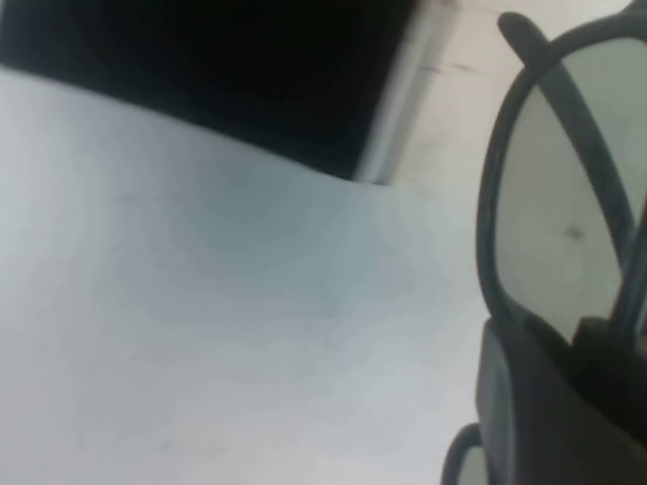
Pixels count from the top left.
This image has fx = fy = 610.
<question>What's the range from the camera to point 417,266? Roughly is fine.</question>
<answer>22 centimeters</answer>
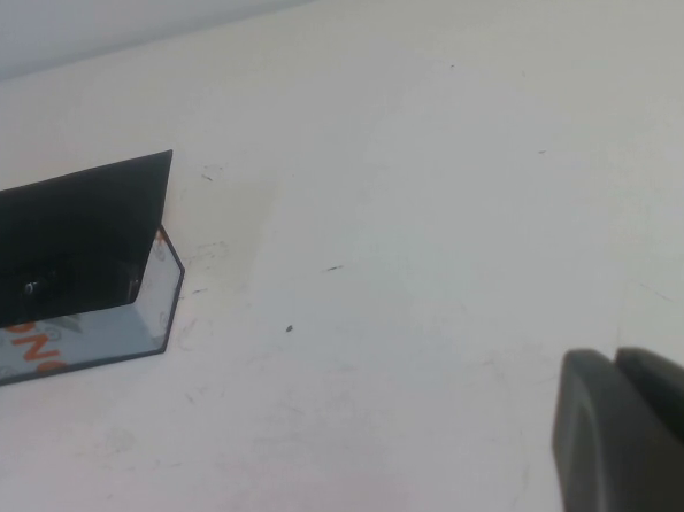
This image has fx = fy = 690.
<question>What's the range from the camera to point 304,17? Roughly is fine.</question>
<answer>65 centimeters</answer>
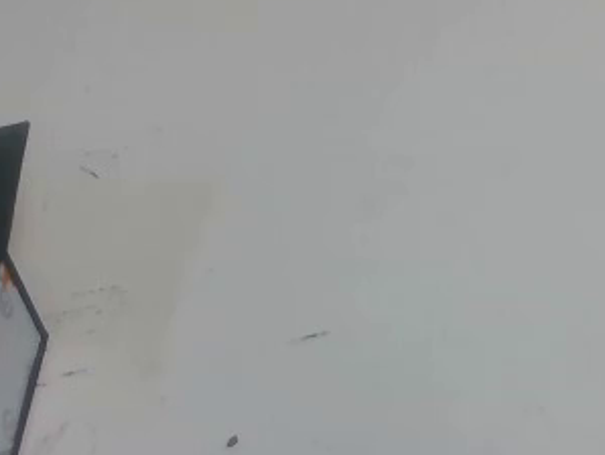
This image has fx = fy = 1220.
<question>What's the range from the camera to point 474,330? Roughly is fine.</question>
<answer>36 centimeters</answer>
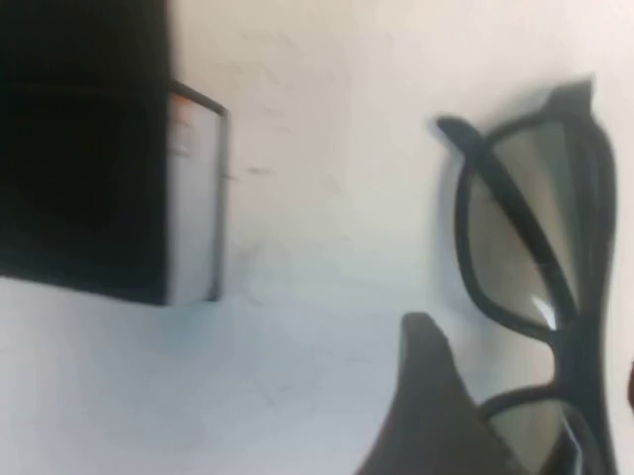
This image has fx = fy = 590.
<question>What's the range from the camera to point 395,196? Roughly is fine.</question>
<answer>20 centimeters</answer>
